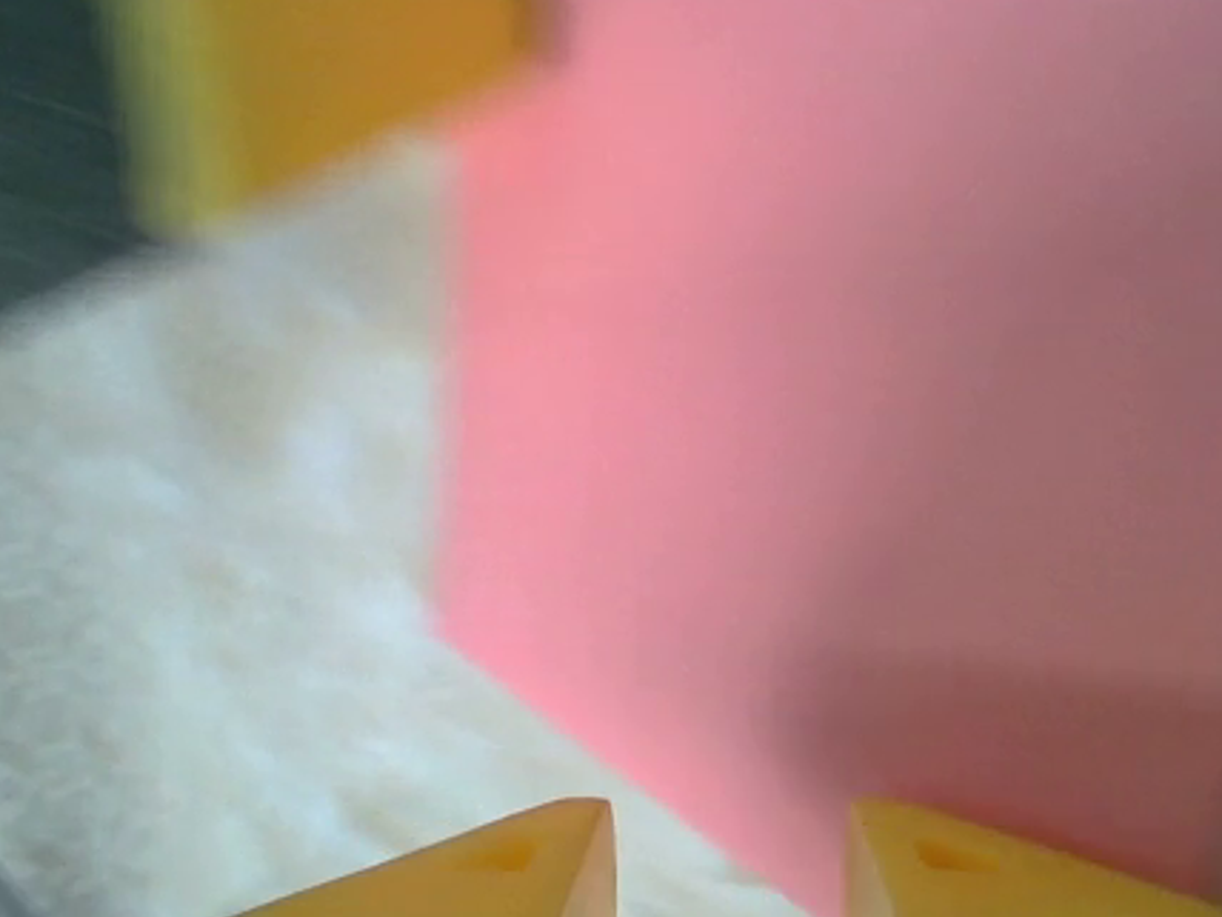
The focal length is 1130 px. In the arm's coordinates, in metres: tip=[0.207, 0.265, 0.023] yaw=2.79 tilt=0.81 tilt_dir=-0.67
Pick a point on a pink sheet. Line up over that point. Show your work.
Pink sheet: pixel (917, 212)
Where the gripper would land: (826, 794)
Gap right in the image ~ 0.009 m
Gap up in the image ~ 0.052 m
Image right, in the arm's axes = (cos(yaw), sin(yaw)) = (cos(2.79), sin(2.79)) = (-0.939, 0.344)
Image up, in the arm's axes = (-sin(yaw), cos(yaw)) = (-0.344, -0.939)
Move = gap right * image right + gap up * image up = 0.009 * (-0.939, 0.344) + 0.052 * (-0.344, -0.939) = (-0.026, -0.046) m
New position = tip + move = (0.207, 0.265) + (-0.026, -0.046) = (0.181, 0.219) m
Length of the move = sqrt((-0.026)**2 + (-0.046)**2) = 0.053 m
Lined up already (within 0.02 m)? 0.053 >= 0.02, so no
